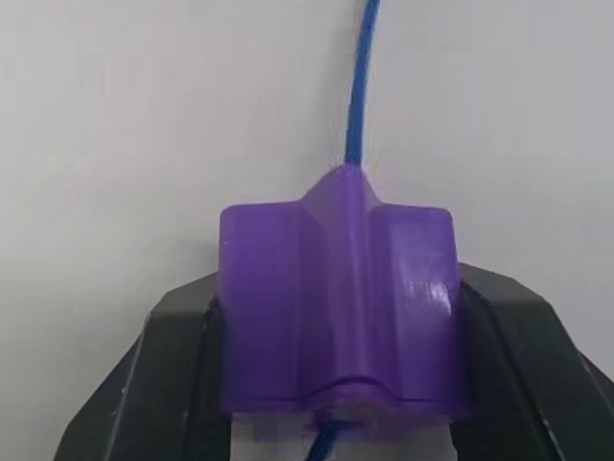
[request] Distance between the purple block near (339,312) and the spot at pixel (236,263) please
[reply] Roughly 1.7cm in a straight line.
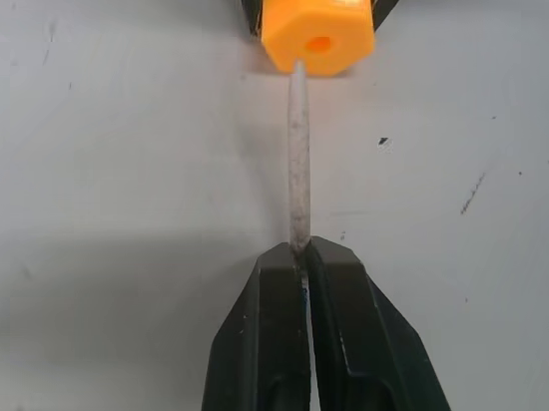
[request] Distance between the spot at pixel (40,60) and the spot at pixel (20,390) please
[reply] Roughly 8.6cm in a straight line.
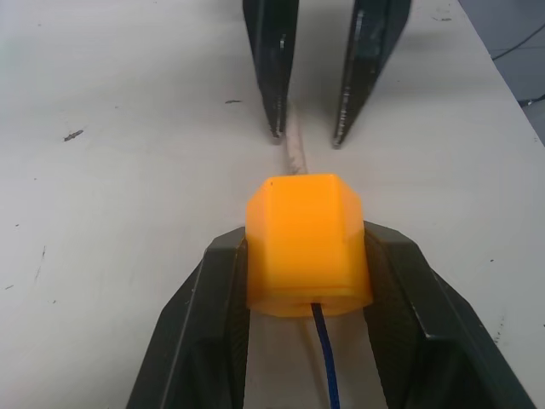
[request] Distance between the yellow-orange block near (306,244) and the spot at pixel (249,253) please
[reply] Roughly 1.6cm in a straight line.
